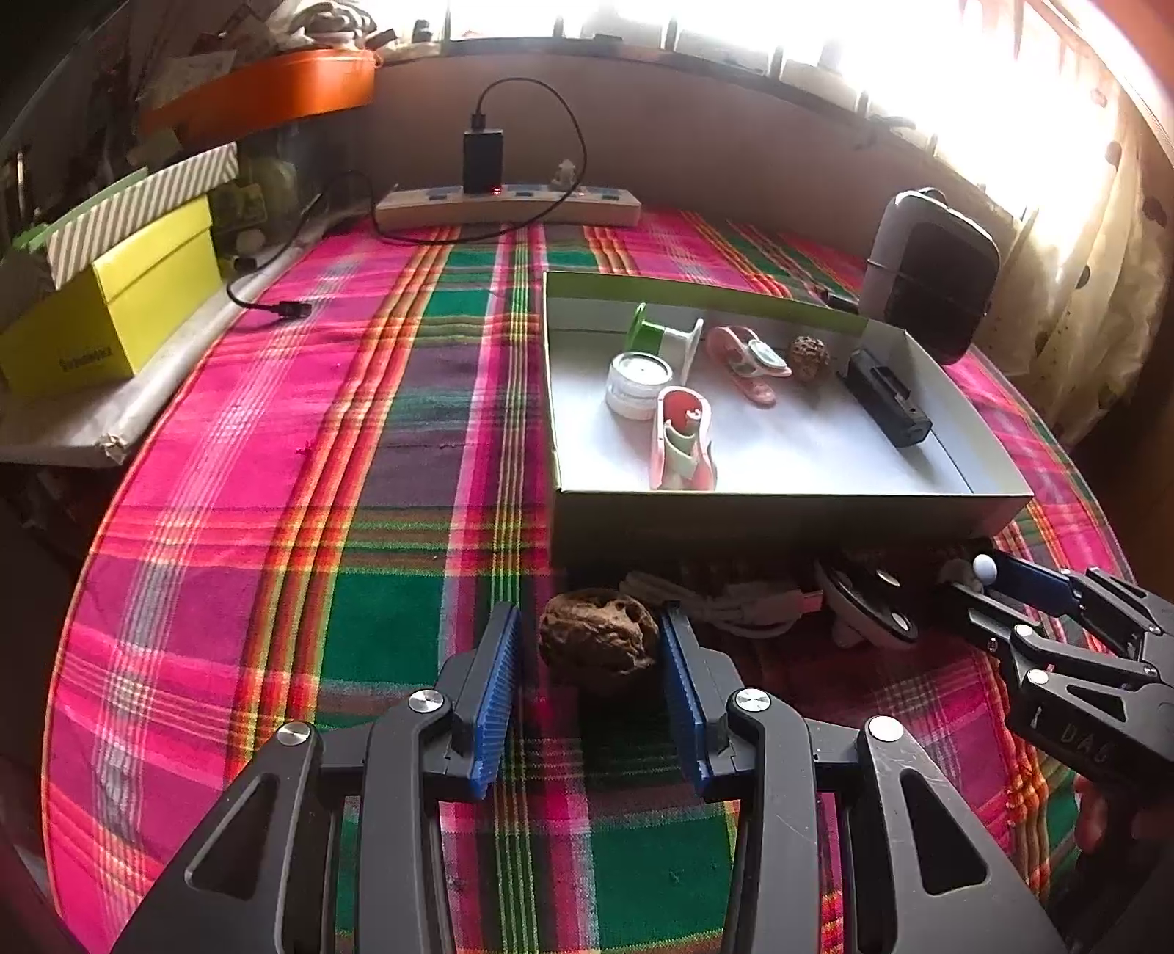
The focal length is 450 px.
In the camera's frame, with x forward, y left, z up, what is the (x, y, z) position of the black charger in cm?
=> (33.1, 9.6, 31.6)
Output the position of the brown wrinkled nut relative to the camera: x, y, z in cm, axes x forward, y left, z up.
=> (10.3, -0.3, -3.3)
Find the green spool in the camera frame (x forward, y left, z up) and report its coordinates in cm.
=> (19.1, -3.0, 7.3)
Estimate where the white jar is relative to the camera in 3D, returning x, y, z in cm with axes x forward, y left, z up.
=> (17.6, -2.1, 4.6)
